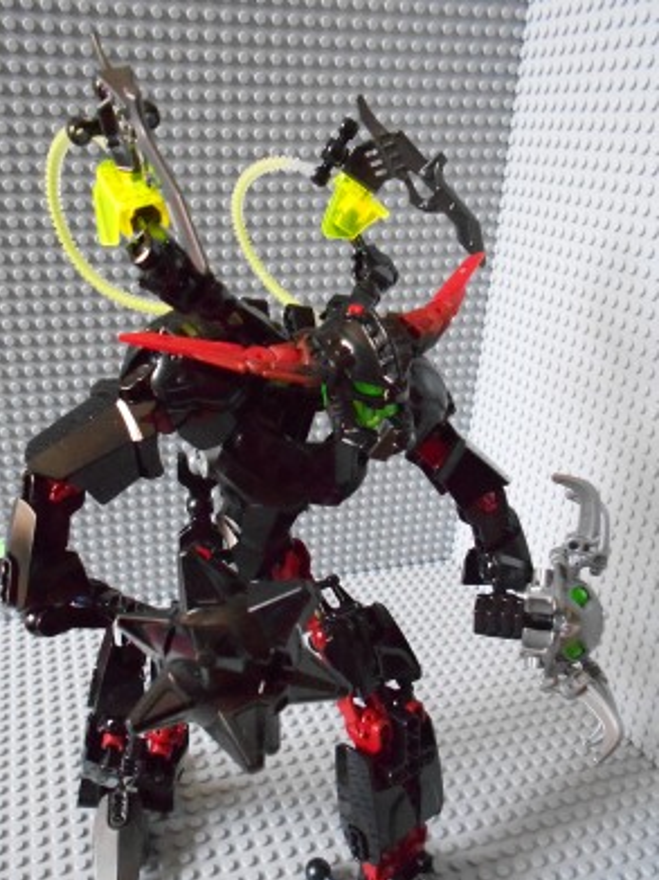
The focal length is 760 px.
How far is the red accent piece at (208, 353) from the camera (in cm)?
22.9
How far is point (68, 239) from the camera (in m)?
0.252
